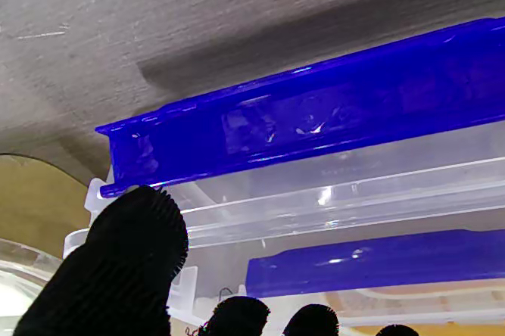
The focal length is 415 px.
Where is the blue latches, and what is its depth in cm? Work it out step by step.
Position in the image: (363, 97)
Edges: (345, 55), (365, 147)
Size in pixels = sqrt((365 - 345)^2 + (147 - 55)^2) = 94 px
Real size ≈ 2.5 cm
Depth = focal length * real size / size in pixels = 415 * 2.5 / 94 = 11.0 cm
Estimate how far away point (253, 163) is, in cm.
12.4
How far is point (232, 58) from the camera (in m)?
0.14
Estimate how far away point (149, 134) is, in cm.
13.6
